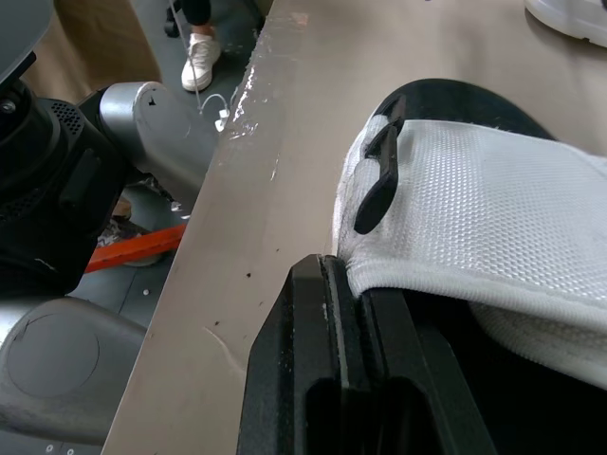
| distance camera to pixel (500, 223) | 0.078 metres |
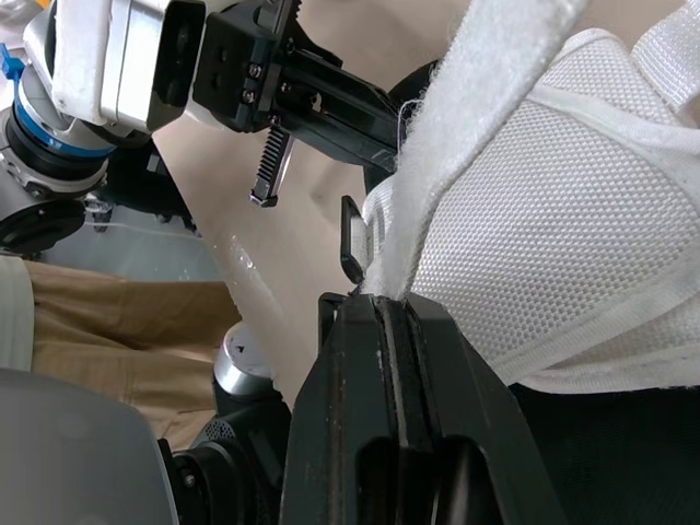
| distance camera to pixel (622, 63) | 0.126 metres |
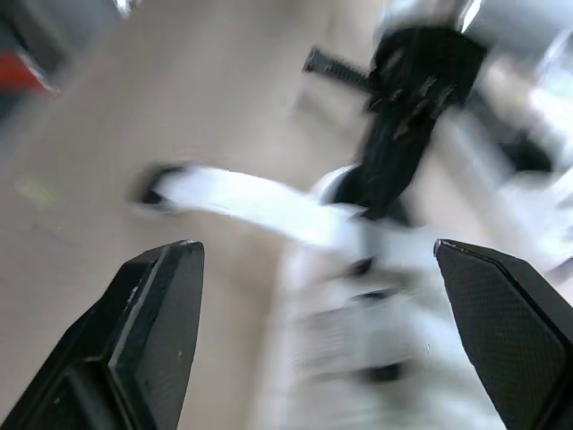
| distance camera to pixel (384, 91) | 0.163 metres |
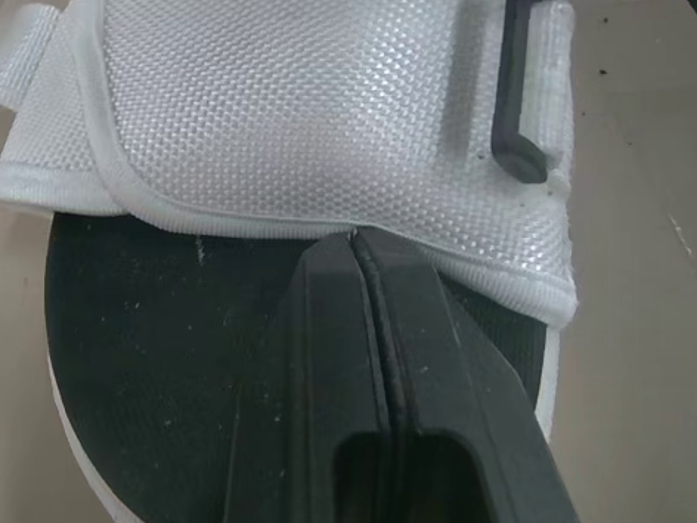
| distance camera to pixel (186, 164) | 0.089 metres |
